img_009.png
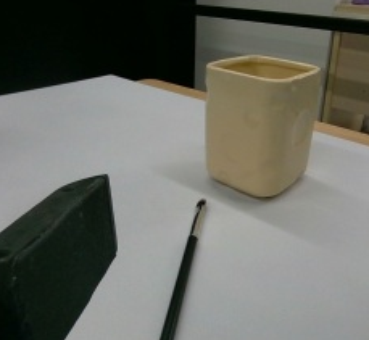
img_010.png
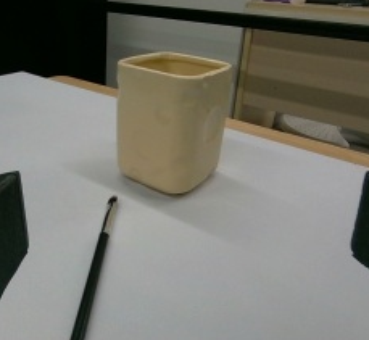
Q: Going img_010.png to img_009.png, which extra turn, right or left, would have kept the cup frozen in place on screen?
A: right
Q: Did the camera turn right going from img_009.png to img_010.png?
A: yes
